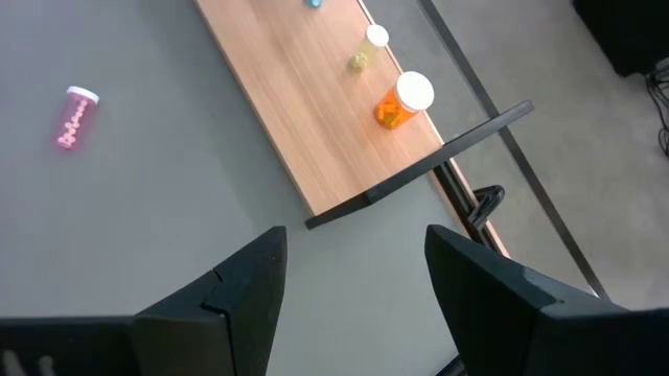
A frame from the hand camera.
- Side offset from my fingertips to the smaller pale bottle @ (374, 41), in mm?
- 35 millimetres to the right
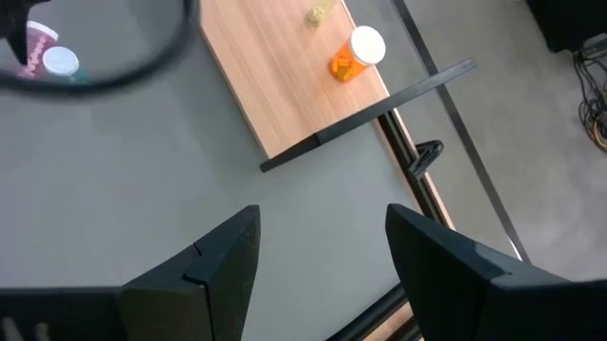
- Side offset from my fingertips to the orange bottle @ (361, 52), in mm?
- 56 millimetres to the right
